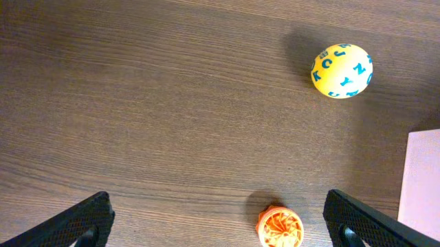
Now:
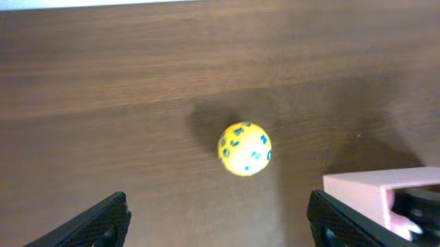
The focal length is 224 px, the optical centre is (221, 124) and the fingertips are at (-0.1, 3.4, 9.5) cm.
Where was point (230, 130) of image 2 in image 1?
[334, 44]
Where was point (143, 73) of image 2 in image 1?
out of view
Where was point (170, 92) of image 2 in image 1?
[272, 11]
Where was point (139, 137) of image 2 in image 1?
[234, 41]
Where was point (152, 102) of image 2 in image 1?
[253, 14]
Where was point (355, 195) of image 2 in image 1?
out of view
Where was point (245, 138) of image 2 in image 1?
[352, 51]
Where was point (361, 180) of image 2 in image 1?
out of view
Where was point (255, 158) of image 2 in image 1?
[357, 73]
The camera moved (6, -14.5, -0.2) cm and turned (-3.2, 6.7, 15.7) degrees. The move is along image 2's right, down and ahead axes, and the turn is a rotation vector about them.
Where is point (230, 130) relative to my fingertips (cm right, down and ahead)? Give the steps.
In image 1: (334, 44)
Lens distortion: small
With the camera's turn undone = (334, 44) rotated by (3.2, -6.7, -15.7) degrees = (279, 10)
Parallax in y = 10 - 130 = -120 px
Pixels from centre = 10 - 124 = -114 px
Depth = (focal length × move down - pixels from centre × move ahead) / parallax = (224 × (-14.5) - (-114) × (-0.2)) / (-120) = (-3248 - 22.8) / (-120) = -3270.8 / (-120) = 27.3 cm
Right of the camera = (x - centre x) × depth / focal length = (230 - 221) × 27.3 / 224 = 1.1 cm
Down from the camera = (y - centre y) × depth / focal length = (130 - 124) × 27.3 / 224 = 0.7 cm
From the fingertips = (right, down, depth) - fingertips = (1.1, 0.7, 27.3) - (-0.1, 3.4, 9.5) = (1.2, -2.7, 17.8) cm
Between the fingers? no
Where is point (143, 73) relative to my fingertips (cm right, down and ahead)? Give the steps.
In image 1: out of view, so can't triangulate
Depth ≈ 31.2 cm
Right of the camera = (x - centre x) × depth / focal length = (143 - 221) × 31.2 / 224 = -10.9 cm
Down from the camera = (y - centre y) × depth / focal length = (73 - 124) × 31.2 / 224 = -7.1 cm
From the fingertips = (right, down, depth) - fingertips = (-10.9, -7.1, 31.2) - (-0.1, 3.4, 9.5) = (-10.8, -10.5, 21.7) cm
Between the fingers? no
